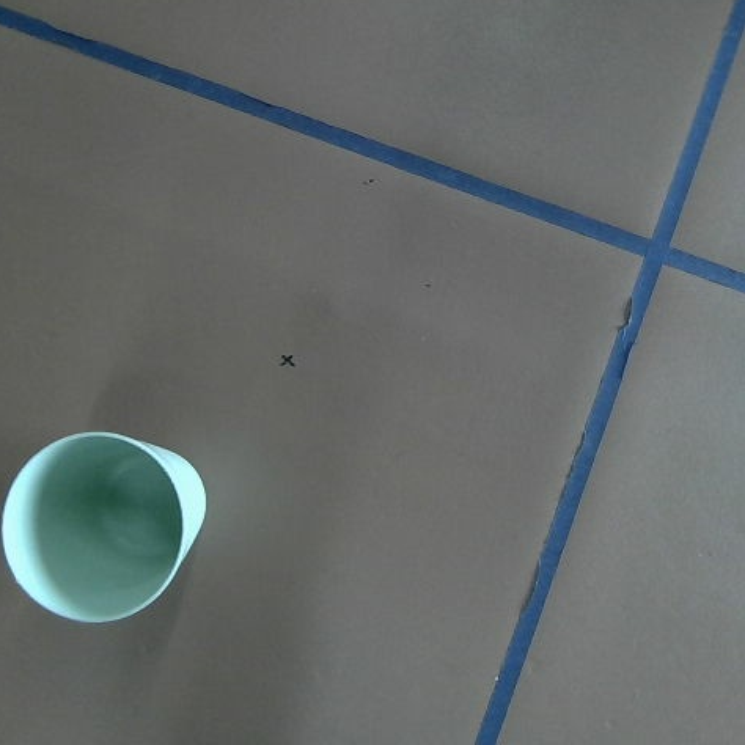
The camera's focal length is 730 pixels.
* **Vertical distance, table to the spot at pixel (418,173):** 0.0 centimetres
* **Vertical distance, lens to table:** 38.4 centimetres
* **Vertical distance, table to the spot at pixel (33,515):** 6.3 centimetres
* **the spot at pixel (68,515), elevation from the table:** 2.7 centimetres
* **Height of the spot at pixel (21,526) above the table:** 7.4 centimetres
